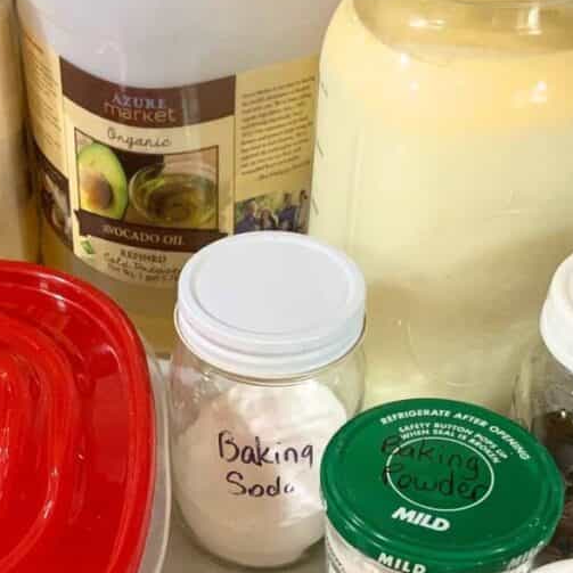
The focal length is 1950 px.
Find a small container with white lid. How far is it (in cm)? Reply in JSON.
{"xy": [262, 391], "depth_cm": 65.3}
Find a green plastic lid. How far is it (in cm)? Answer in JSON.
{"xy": [441, 490], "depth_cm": 60.3}
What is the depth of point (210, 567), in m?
0.698
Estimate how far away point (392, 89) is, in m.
0.636
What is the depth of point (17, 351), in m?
0.682
